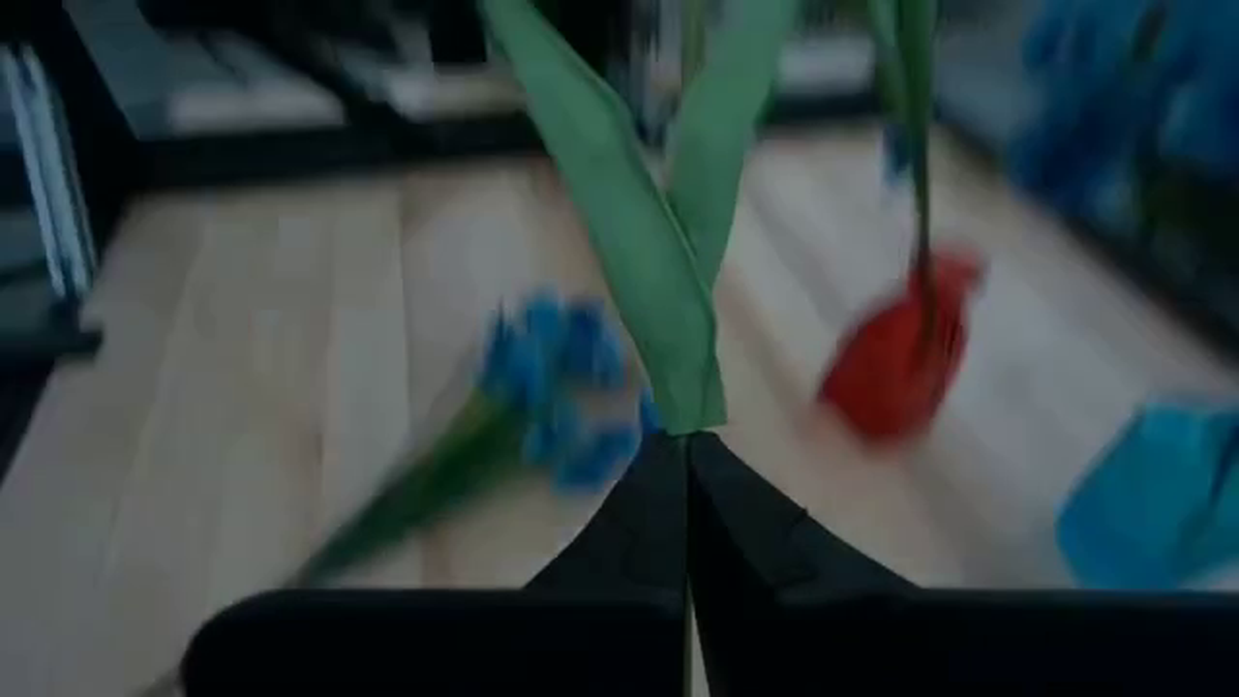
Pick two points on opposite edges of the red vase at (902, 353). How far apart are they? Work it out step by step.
Real size: about 10.8 cm
Endpoints: (860, 435), (957, 250)
Apparent size = sqrt((957 - 860)^2 + (435 - 250)^2) = 209 px
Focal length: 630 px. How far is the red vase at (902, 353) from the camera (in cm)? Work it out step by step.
Depth = focal length * real size / apparent size = 630 * 10.8 / 209 = 32.6 cm
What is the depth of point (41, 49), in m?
0.387
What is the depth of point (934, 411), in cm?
34.1
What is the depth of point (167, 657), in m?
0.254
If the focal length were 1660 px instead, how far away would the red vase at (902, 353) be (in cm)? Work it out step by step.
Depth = focal length * real size / apparent size = 1660 * 10.8 / 209 = 85.8 cm
